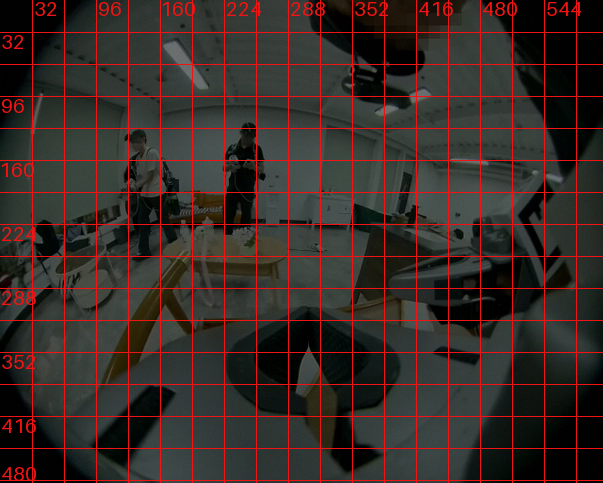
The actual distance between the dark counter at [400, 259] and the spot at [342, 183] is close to 3.15 m.
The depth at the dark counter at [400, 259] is 0.71 m.
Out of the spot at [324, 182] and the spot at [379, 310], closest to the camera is the spot at [379, 310].
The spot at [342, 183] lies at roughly 3.43 m from the camera.
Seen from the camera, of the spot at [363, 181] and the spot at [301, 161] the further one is the spot at [363, 181].
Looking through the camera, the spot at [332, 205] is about 3.06 m away.
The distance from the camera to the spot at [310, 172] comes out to 3.07 m.
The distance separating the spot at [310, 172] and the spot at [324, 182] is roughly 0.45 m.
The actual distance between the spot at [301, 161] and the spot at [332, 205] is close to 1.21 m.
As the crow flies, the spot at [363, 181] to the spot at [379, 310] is 3.93 m.
